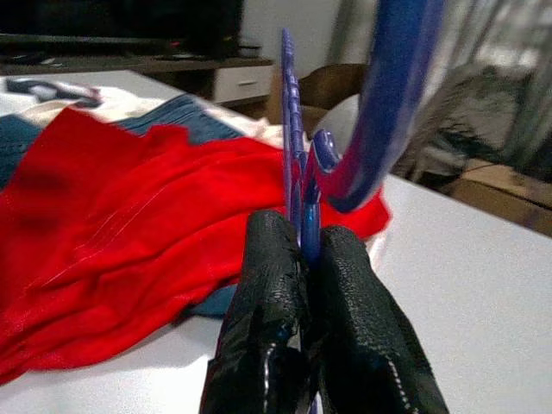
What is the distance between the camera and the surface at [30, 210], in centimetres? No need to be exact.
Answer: I'd say 30 centimetres.
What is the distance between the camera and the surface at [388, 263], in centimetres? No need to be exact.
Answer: I'd say 44 centimetres.
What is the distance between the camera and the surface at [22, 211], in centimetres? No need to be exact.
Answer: I'd say 30 centimetres.
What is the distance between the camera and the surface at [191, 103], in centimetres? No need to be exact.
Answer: I'd say 47 centimetres.
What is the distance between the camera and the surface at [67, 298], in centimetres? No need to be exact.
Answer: I'd say 26 centimetres.
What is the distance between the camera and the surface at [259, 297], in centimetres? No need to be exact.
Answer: I'd say 6 centimetres.
